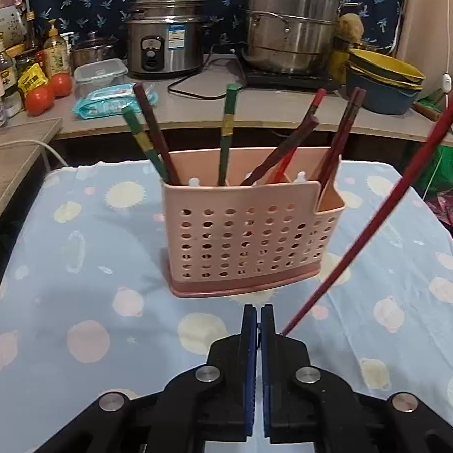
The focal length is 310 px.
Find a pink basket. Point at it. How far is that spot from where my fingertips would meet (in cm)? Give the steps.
Where the fingertips would meet: pixel (258, 312), depth ≈ 13.1 cm
Pink basket: pixel (234, 240), depth ≈ 29.1 cm
Forward = object depth − fingertip depth = 29.1 − 13.1 = 16.0 cm
Right of the fingertips ≈ -2.3 cm
Down from the fingertips ≈ -2.7 cm
Distance = √(forward² + right² + down²) = √(16.0² + (-2.3)² + (-2.7)²) = 16.4 cm
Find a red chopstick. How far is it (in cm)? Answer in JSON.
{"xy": [321, 92], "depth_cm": 28.9}
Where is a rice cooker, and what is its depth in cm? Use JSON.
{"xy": [164, 24], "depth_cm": 68.3}
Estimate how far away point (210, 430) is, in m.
0.065
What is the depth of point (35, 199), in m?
0.417
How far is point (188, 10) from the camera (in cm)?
70.2
